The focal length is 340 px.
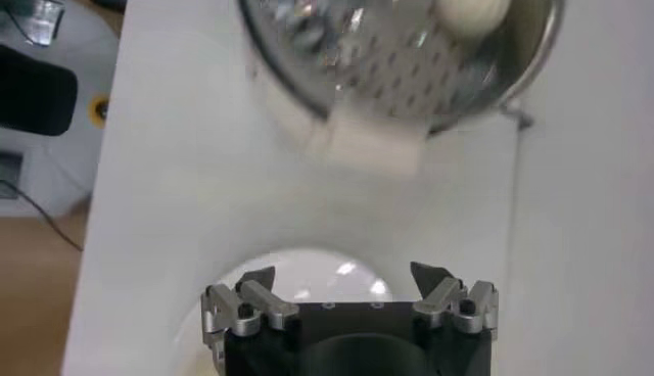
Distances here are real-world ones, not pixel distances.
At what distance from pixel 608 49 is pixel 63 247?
146.6 cm

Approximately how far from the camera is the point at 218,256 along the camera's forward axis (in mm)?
429

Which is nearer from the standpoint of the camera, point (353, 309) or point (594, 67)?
point (353, 309)

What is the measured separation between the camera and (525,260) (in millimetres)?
536

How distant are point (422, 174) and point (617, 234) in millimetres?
379

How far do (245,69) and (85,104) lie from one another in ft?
2.183

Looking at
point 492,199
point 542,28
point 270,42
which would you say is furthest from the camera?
point 492,199

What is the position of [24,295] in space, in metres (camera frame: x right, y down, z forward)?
(-0.934, 0.310, 1.019)

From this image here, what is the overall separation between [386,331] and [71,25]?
1.118 m

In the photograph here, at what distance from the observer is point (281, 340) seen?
14.2 cm

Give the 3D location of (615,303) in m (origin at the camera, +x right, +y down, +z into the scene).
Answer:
(0.485, 0.186, 0.565)

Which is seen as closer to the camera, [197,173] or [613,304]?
[197,173]

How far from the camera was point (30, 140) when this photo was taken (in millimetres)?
832

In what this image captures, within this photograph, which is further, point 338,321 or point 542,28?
point 542,28

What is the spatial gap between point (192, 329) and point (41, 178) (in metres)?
0.742

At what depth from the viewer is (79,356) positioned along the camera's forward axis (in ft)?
1.267

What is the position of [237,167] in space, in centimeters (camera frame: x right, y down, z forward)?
(-12.0, -3.6, 44.0)

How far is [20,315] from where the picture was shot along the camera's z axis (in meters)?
1.018

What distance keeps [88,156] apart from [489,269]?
963mm

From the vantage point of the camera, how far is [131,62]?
415 millimetres

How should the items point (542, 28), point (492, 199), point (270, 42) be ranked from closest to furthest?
1. point (270, 42)
2. point (542, 28)
3. point (492, 199)

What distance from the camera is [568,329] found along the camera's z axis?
0.542m

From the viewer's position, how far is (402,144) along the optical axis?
10.98 inches
